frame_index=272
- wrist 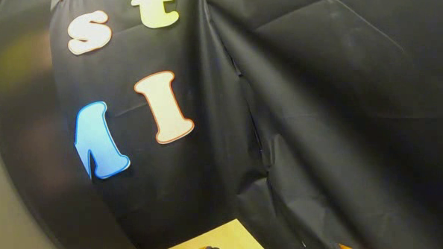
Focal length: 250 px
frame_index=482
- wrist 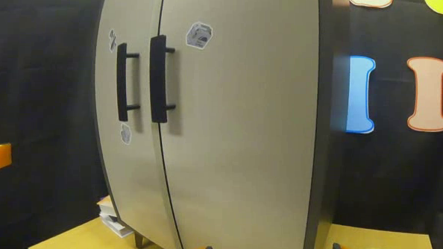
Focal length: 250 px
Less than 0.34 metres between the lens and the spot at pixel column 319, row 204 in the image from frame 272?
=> no
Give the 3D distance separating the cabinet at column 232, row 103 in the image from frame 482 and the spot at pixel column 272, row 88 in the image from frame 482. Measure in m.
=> 0.06 metres
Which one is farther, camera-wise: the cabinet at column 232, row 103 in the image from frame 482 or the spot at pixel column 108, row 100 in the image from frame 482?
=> the spot at pixel column 108, row 100 in the image from frame 482
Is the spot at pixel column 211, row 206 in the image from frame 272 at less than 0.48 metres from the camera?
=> no
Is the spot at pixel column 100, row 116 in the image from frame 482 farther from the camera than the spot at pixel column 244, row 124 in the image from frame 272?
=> no
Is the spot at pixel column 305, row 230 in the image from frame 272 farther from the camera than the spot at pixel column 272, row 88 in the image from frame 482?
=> yes
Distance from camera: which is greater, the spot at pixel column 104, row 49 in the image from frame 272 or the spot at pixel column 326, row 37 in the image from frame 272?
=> the spot at pixel column 104, row 49 in the image from frame 272
